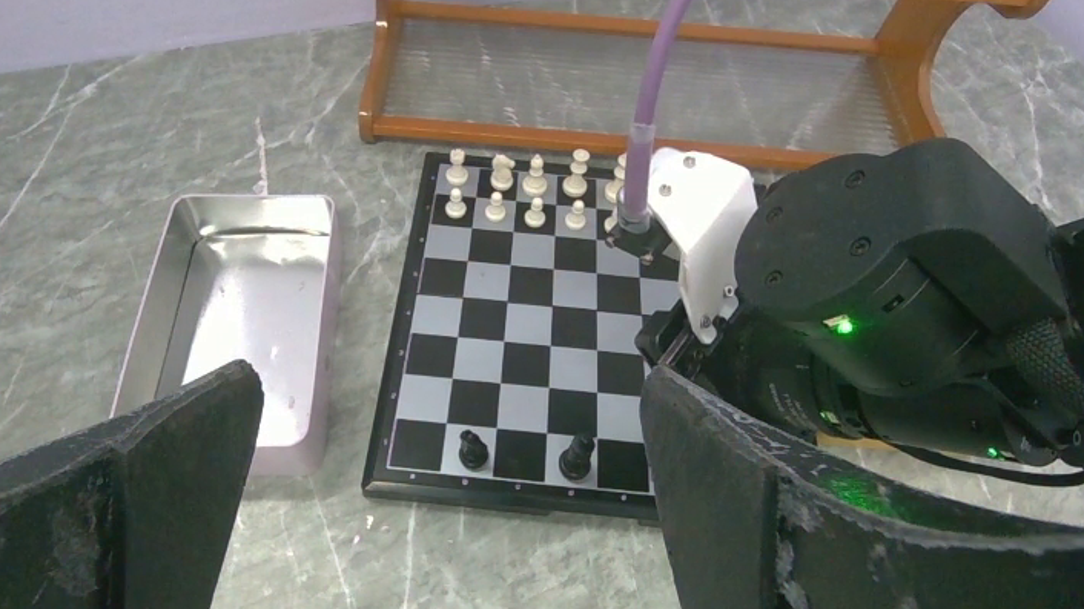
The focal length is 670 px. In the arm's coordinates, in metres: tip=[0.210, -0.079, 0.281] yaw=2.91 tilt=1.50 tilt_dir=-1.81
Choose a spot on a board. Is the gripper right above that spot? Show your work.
Board: pixel (516, 365)
Spot straight below the gripper: (441, 604)
Error right in the image: about 0.045 m
Error up in the image: about 0.144 m
Image right, in the arm's axes = (cos(yaw), sin(yaw)) = (cos(2.91), sin(2.91)) = (-0.973, 0.230)
Image up, in the arm's axes = (-sin(yaw), cos(yaw)) = (-0.230, -0.973)
Move = error right * image right + error up * image up = 0.045 * (-0.973, 0.230) + 0.144 * (-0.230, -0.973) = (-0.077, -0.130) m
Target = tip + move = (0.210, -0.079) + (-0.077, -0.130) = (0.133, -0.209) m
Length of the move = sqrt((-0.077)^2 + (-0.130)^2) = 0.151 m
Lined up (within 0.02 m)? 0.151 >= 0.02, so no
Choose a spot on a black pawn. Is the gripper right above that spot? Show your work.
Black pawn: pixel (575, 460)
Spot straight below the gripper: (441, 604)
Error right in the image: about 0.076 m
Error up in the image: about 0.074 m
Image right, in the arm's axes = (cos(yaw), sin(yaw)) = (cos(2.91), sin(2.91)) = (-0.973, 0.230)
Image up, in the arm's axes = (-sin(yaw), cos(yaw)) = (-0.230, -0.973)
Move = error right * image right + error up * image up = 0.076 * (-0.973, 0.230) + 0.074 * (-0.230, -0.973) = (-0.091, -0.055) m
Target = tip + move = (0.210, -0.079) + (-0.091, -0.055) = (0.119, -0.134) m
Length of the move = sqrt((-0.091)^2 + (-0.055)^2) = 0.106 m
Lined up (within 0.02 m)? 0.106 >= 0.02, so no
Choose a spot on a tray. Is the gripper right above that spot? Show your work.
Tray: pixel (240, 296)
Spot straight below the gripper: (441, 604)
Error right in the image: about -0.154 m
Error up in the image: about 0.205 m
Image right, in the arm's axes = (cos(yaw), sin(yaw)) = (cos(2.91), sin(2.91)) = (-0.973, 0.230)
Image up, in the arm's axes = (-sin(yaw), cos(yaw)) = (-0.230, -0.973)
Move = error right * image right + error up * image up = -0.154 * (-0.973, 0.230) + 0.205 * (-0.230, -0.973) = (0.103, -0.235) m
Target = tip + move = (0.210, -0.079) + (0.103, -0.235) = (0.313, -0.314) m
Length of the move = sqrt(0.103^2 + (-0.235)^2) = 0.257 m
Lined up (within 0.02 m)? 0.257 >= 0.02, so no
